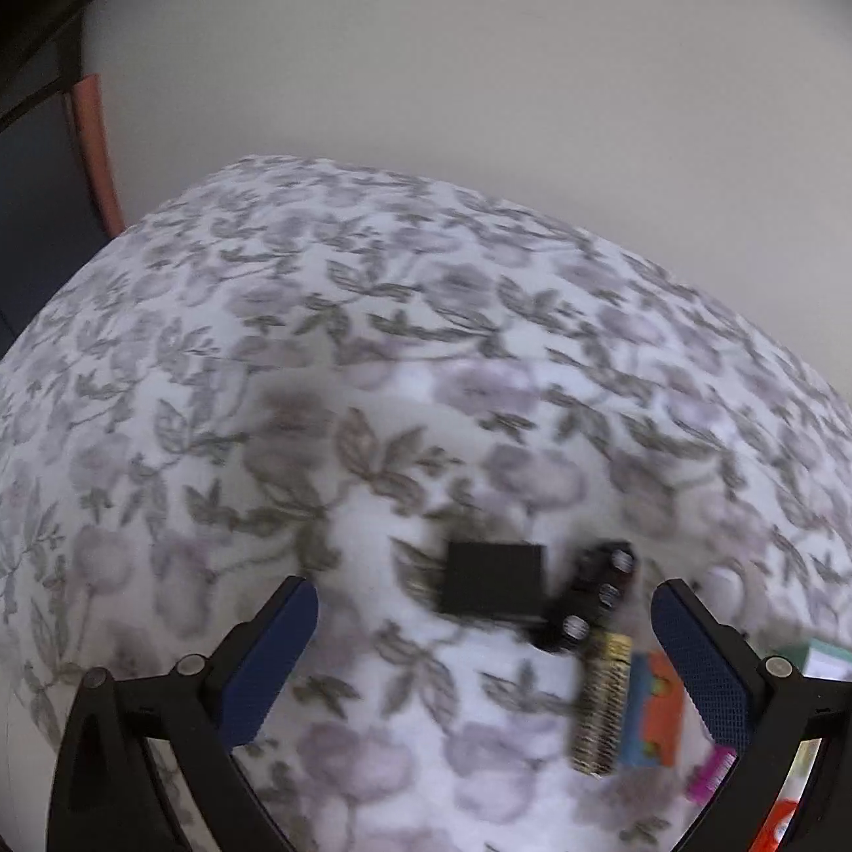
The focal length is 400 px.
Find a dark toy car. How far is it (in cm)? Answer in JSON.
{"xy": [596, 594], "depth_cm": 18.7}
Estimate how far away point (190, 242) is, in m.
0.315
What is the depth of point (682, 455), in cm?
27.1
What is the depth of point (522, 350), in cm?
29.3
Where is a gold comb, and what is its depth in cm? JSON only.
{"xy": [599, 702], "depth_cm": 17.2}
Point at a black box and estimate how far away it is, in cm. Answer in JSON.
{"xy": [494, 584], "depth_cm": 18.5}
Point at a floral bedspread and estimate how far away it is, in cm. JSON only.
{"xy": [356, 367], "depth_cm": 26.1}
